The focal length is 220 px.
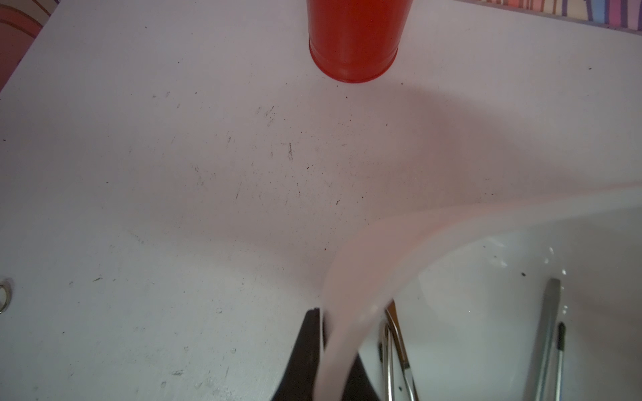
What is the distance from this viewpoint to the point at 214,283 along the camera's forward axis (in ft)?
0.592

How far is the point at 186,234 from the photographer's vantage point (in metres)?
0.190

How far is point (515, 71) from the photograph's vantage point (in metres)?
0.224

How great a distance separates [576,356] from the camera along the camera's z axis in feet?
0.526

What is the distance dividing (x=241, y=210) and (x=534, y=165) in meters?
0.262

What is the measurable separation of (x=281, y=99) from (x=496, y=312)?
247 millimetres

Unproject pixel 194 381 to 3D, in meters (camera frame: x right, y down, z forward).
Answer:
(-0.093, 0.126, 0.165)

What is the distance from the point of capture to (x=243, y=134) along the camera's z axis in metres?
0.212

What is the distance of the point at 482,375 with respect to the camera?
158 millimetres

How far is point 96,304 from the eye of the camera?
0.179 m

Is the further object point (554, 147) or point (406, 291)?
point (554, 147)

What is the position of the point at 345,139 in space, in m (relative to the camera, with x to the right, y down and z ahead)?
(0.022, -0.051, 0.209)

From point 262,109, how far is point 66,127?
0.629ft

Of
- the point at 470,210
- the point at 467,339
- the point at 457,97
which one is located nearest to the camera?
the point at 467,339

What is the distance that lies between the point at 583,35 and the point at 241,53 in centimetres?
35.9

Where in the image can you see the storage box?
(364, 264)

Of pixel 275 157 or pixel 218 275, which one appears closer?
pixel 218 275

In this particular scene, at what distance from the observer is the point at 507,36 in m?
0.235
